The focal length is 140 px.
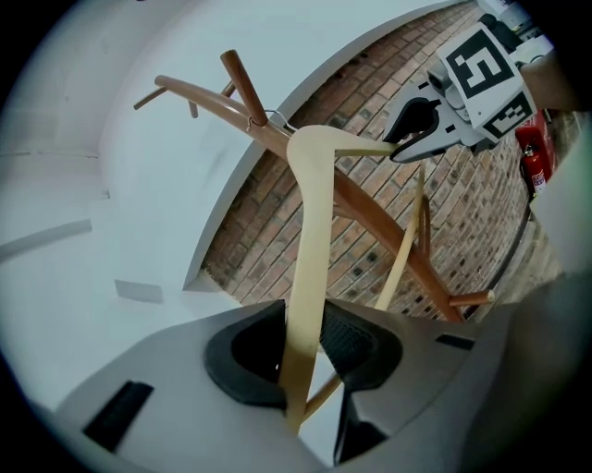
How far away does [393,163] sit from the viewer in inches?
15.02

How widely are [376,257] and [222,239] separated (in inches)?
24.32

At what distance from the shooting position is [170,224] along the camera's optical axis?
0.404m

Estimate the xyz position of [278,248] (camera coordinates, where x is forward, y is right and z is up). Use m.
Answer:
(0.519, -0.071, -0.048)

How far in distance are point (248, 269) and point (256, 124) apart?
1.759 feet

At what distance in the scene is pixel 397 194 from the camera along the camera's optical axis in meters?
0.405

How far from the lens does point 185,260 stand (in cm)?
43.6

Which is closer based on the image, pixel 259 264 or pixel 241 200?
pixel 241 200

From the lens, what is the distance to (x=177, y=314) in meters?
0.424

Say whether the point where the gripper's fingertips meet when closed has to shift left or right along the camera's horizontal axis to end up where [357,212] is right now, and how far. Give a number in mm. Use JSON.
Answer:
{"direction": "right", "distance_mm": 59}

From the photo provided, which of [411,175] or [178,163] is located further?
[411,175]

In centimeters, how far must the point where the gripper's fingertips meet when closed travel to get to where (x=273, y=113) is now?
40.4

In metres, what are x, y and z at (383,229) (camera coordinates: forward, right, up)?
(0.146, 0.098, 0.007)

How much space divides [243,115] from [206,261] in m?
0.654

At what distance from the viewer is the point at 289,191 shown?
0.464 meters

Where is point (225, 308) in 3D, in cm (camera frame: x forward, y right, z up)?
(56.6, -33.8, -34.1)

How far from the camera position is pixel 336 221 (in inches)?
18.18

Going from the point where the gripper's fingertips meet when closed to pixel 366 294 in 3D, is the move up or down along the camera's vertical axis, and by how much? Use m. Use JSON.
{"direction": "down", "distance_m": 0.186}

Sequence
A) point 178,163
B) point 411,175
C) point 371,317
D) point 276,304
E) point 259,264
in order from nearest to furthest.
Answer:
1. point 371,317
2. point 276,304
3. point 178,163
4. point 411,175
5. point 259,264

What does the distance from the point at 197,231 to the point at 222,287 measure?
1.184ft

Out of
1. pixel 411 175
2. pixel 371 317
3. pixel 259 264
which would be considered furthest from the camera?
pixel 259 264

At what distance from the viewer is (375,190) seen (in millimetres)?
416

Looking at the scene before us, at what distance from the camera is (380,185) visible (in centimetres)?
40.8

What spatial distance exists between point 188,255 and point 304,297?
526 mm

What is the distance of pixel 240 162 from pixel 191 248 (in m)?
0.339

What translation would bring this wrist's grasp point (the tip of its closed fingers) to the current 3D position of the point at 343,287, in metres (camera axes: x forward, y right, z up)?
(0.406, 0.173, -0.154)
